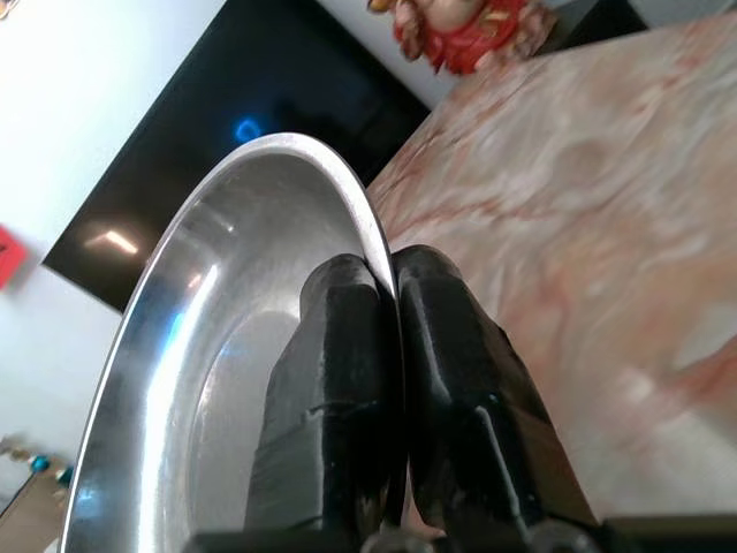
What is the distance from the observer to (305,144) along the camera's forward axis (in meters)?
0.13

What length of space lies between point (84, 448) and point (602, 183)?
14.28 inches

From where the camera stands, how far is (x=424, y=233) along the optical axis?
22.81 inches

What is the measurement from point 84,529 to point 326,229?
155 millimetres

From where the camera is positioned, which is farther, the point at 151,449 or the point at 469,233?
the point at 469,233

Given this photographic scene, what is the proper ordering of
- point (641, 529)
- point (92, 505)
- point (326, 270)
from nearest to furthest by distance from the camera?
point (641, 529), point (326, 270), point (92, 505)

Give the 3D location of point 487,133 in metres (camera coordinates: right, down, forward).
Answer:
(0.169, -0.198, 0.650)

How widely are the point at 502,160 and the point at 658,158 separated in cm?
22.3

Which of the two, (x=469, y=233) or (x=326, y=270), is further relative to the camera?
(x=469, y=233)

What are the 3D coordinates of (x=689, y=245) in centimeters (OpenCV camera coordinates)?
(17.4, -1.5, 24.7)

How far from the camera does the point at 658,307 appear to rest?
0.24 metres

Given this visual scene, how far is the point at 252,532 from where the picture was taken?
2.59 inches

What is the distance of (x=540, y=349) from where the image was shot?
0.29 metres

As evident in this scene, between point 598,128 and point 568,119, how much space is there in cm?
6.5

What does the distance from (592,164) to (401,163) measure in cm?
66.6

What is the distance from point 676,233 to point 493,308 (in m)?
0.13

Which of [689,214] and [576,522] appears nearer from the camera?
[576,522]

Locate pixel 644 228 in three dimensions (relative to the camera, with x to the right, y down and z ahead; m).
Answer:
(0.171, -0.027, 0.283)

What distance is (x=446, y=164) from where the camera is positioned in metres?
0.73

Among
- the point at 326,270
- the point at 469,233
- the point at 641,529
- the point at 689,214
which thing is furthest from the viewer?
the point at 469,233

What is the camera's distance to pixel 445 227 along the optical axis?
534 millimetres

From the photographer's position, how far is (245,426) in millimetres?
174

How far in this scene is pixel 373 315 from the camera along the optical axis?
2.89 inches
